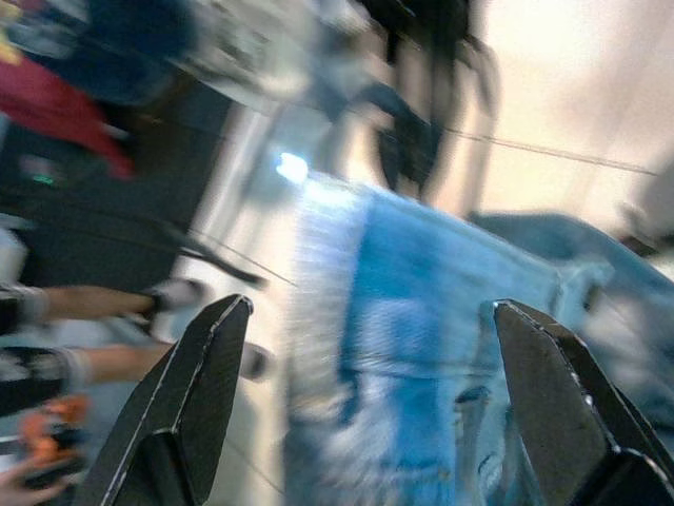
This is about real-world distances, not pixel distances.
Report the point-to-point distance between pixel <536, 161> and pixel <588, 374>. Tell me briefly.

~94.9 cm

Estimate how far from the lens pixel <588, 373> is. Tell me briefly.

About 8.1 cm from the camera.

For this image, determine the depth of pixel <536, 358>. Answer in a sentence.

That's 9.9 cm.

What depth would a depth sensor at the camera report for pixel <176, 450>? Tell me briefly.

Around 7.0 cm.

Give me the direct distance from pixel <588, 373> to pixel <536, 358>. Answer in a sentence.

The distance is about 1.9 cm.

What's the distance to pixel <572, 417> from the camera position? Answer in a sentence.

I'd estimate 7.6 cm.

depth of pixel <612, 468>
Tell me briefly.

Roughly 6.9 cm.

